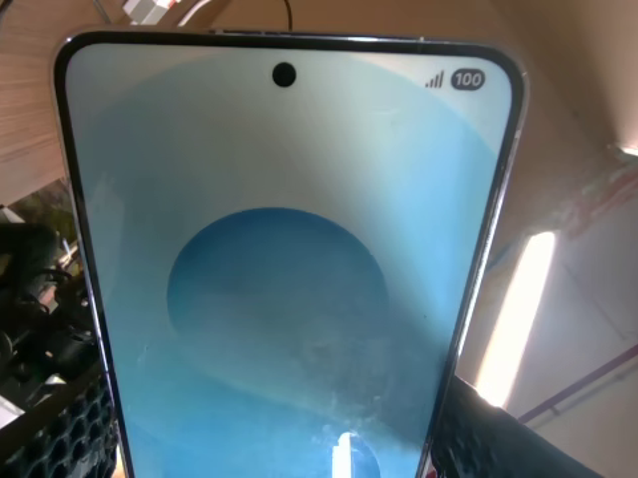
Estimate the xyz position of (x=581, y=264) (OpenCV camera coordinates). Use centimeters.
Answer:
(161.4, 16.0, 277.8)

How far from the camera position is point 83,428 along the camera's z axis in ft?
0.26

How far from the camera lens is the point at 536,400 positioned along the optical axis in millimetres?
2636

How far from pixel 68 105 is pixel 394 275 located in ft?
0.20

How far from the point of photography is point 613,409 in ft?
8.10

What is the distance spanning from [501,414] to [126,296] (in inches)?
2.77

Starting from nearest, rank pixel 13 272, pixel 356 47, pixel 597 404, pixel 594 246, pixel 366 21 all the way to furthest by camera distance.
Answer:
pixel 356 47 < pixel 13 272 < pixel 366 21 < pixel 597 404 < pixel 594 246

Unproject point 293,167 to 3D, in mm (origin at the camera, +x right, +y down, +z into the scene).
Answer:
(-4, -12, 70)

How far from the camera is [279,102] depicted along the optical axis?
0.217 ft

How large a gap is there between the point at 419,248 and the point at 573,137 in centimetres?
101.6

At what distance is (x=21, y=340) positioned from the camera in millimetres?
431

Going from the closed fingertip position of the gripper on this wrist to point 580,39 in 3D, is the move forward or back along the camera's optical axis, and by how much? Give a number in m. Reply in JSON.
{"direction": "forward", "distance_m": 0.620}

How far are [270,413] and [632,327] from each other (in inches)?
120.55

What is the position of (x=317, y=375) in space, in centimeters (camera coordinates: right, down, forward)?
(-0.1, 2.7, 8.7)

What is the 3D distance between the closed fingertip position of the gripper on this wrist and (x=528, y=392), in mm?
2987

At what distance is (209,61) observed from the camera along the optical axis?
0.06 meters

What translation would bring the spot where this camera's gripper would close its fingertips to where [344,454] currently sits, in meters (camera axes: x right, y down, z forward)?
(0.014, 0.014, 0.001)

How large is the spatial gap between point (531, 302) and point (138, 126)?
272.5 cm

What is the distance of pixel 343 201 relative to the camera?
73mm

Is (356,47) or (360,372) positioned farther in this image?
(360,372)

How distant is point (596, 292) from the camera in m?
2.69

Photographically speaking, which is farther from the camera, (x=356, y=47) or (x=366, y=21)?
(x=366, y=21)

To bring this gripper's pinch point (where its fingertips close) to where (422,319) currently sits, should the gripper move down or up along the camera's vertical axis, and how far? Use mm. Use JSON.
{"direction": "up", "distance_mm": 19}

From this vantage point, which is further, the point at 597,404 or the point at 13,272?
the point at 597,404

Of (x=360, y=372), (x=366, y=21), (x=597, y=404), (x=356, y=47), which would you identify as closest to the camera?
(x=356, y=47)

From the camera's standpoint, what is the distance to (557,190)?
98.5 centimetres

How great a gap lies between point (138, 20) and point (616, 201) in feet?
10.21
